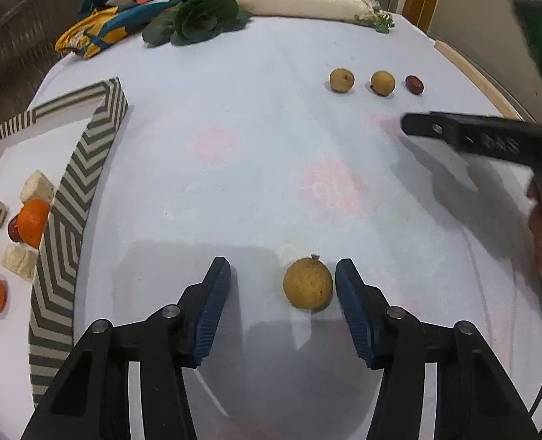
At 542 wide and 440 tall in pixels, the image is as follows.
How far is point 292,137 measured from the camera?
179 mm

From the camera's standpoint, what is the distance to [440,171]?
170 millimetres

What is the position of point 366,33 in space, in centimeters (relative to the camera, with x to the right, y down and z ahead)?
(16.8, -33.2, 33.1)

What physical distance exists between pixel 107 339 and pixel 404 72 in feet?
1.264

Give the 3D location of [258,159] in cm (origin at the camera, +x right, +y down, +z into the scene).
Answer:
(-0.8, -4.1, 16.7)

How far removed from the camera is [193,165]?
6.41 inches

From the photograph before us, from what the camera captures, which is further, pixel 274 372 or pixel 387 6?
pixel 387 6

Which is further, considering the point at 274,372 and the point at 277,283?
the point at 277,283

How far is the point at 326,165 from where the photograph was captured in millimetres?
166

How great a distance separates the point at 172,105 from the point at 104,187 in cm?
9.9

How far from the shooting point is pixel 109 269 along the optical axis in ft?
0.406

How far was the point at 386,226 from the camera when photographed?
14.3cm

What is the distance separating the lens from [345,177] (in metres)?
0.161

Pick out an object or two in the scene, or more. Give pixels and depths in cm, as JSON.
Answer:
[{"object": "coloured cloth", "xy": [130, 17], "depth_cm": 28.2}, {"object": "tan round fruit", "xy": [308, 283], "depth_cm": 10.6}, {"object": "striped tray", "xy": [77, 184], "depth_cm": 12.6}, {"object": "long white radish", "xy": [306, 7], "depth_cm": 32.5}]

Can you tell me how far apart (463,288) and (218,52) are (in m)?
0.344

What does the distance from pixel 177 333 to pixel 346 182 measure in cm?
13.4

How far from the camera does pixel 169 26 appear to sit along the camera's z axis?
27.2cm
